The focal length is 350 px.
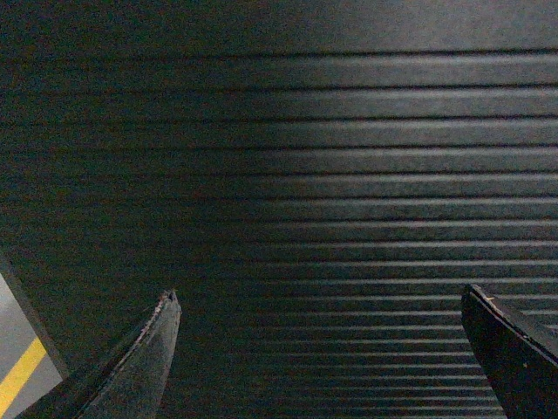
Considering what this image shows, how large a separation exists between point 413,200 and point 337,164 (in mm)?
74

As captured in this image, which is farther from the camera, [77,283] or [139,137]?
[77,283]

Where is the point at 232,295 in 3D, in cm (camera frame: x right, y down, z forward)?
(-5.4, 7.8, 34.0)

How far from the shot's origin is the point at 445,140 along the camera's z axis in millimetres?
266

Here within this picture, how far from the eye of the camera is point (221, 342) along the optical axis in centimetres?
37.4

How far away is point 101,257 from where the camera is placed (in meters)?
0.32

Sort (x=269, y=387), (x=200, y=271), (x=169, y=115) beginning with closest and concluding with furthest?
(x=169, y=115)
(x=200, y=271)
(x=269, y=387)

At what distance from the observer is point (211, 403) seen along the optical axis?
0.44 metres

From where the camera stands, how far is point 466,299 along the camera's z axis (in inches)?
3.74

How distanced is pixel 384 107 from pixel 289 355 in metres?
0.27

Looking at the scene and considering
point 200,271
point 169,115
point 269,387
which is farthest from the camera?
point 269,387

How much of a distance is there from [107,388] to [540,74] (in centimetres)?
30.1

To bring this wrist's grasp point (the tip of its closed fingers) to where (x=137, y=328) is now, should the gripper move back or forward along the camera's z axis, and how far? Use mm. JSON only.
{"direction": "back", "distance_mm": 20}

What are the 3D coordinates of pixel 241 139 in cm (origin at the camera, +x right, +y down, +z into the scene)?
(-3.6, -5.8, 26.5)

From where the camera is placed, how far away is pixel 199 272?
0.33 meters

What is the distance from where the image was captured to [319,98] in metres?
0.25

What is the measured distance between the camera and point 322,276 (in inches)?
13.14

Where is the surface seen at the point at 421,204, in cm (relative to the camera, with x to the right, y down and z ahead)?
(11.3, -0.9, 29.5)

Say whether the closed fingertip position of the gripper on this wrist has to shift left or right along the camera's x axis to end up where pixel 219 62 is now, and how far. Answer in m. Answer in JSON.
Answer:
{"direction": "left", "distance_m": 0.056}

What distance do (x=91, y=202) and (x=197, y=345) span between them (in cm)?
18.3

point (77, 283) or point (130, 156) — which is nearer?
point (130, 156)

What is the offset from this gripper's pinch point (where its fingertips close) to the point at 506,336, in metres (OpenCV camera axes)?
(0.042, 0.005, -0.021)

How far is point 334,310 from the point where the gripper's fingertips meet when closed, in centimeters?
26.7

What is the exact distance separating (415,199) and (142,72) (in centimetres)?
23.1

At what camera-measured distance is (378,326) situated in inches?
14.29

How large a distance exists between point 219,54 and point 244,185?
0.321 ft

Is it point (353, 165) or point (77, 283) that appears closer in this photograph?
point (353, 165)
